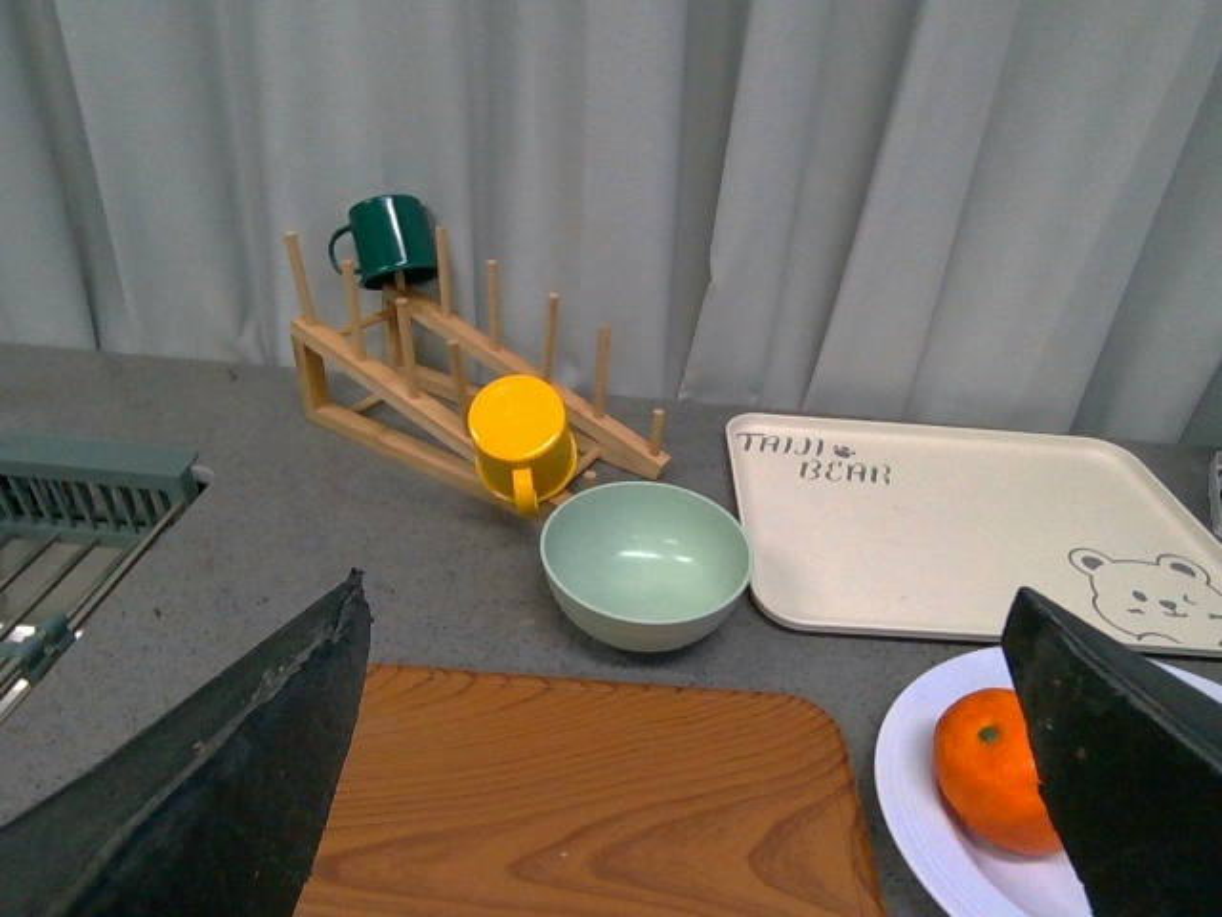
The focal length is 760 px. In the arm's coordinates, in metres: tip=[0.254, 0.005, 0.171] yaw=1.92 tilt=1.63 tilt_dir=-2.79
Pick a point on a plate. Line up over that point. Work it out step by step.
Plate: pixel (927, 812)
Spot straight below the gripper: below the picture
Gap right in the picture ≈ 0.157 m
Gap up in the picture ≈ 0.178 m
Picture right, in the arm's axes = (cos(yaw), sin(yaw)) = (cos(1.92), sin(1.92)) = (-0.342, 0.940)
Picture up, in the arm's axes = (-sin(yaw), cos(yaw)) = (-0.940, -0.342)
Move = gap right × picture right + gap up × picture up = 0.157 × (-0.342, 0.940) + 0.178 × (-0.940, -0.342) = (-0.221, 0.087) m
Target = tip + move = (0.254, 0.005) + (-0.221, 0.087) = (0.033, 0.092) m
Distance to move = √((-0.221)² + 0.087²) = 0.238 m
Lined up to begin with (within 0.02 m)? 0.238 ≥ 0.02, so no
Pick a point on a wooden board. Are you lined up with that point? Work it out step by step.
Wooden board: pixel (575, 791)
Spot straight below the gripper: below the picture
Gap right in the picture ≈ -0.019 m
Gap up in the picture ≈ 0.193 m
Picture right, in the arm's axes = (cos(yaw), sin(yaw)) = (cos(1.92), sin(1.92)) = (-0.342, 0.940)
Picture up, in the arm's axes = (-sin(yaw), cos(yaw)) = (-0.940, -0.342)
Move = gap right × picture right + gap up × picture up = -0.019 × (-0.342, 0.940) + 0.193 × (-0.940, -0.342) = (-0.175, -0.084) m
Target = tip + move = (0.254, 0.005) + (-0.175, -0.084) = (0.079, -0.079) m
Distance to move = √((-0.175)² + (-0.084)²) = 0.194 m
Lined up (within 0.02 m)? 0.194 ≥ 0.02, so no
